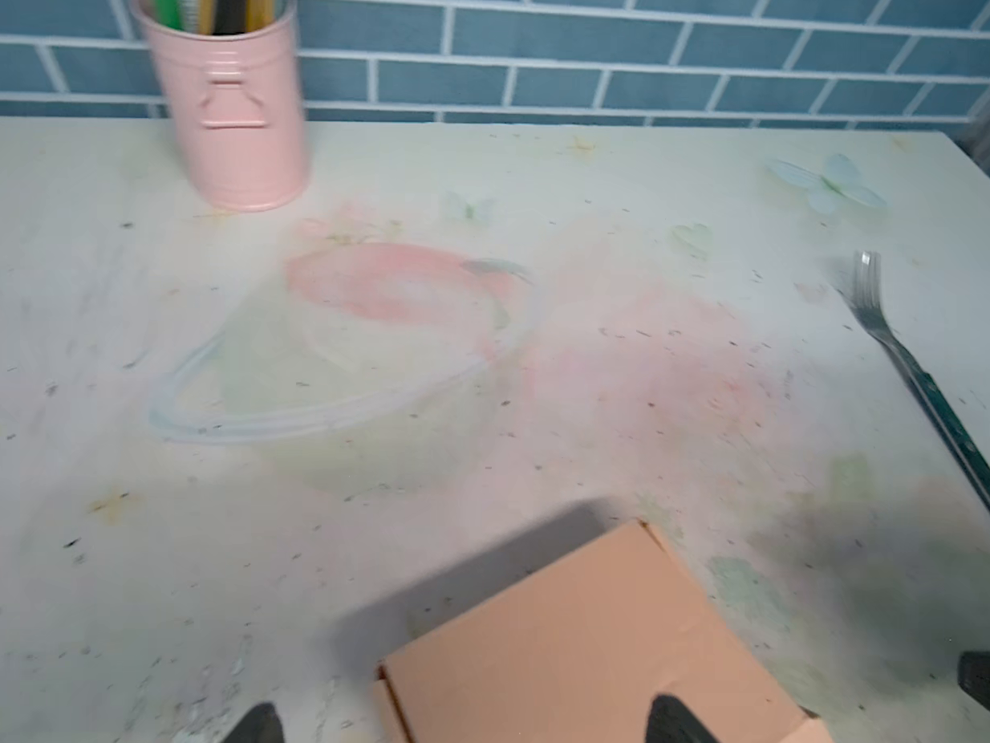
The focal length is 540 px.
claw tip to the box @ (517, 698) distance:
142 mm
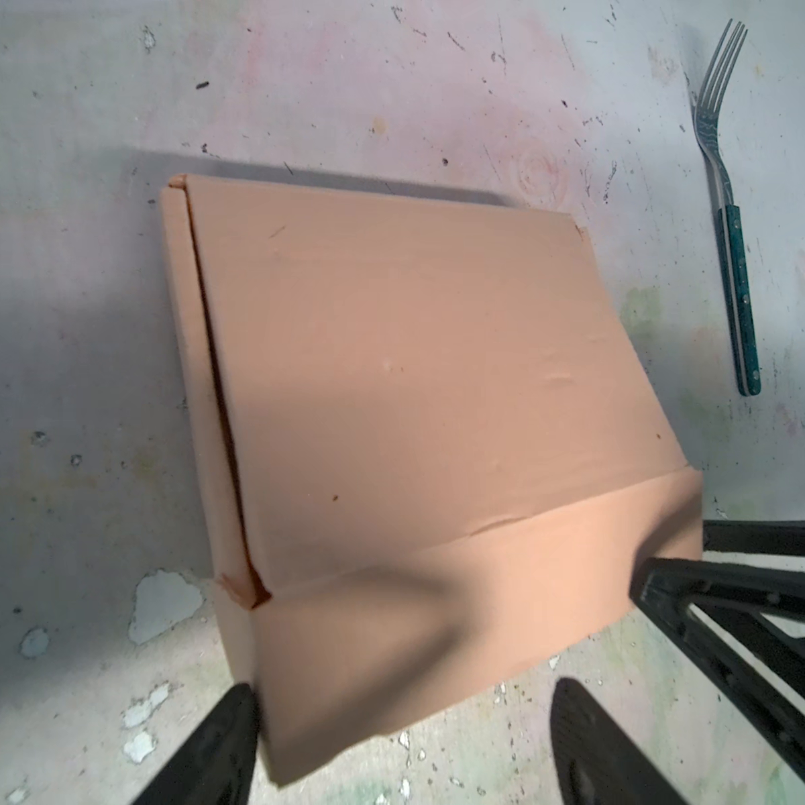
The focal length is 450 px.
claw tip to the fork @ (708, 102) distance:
402 mm
